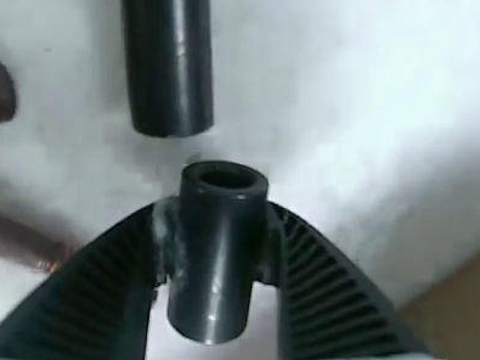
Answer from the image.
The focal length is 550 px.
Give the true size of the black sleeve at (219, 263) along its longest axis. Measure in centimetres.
4.0 cm
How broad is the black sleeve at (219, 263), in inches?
0.9 in
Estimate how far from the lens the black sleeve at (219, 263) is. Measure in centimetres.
11.4 cm
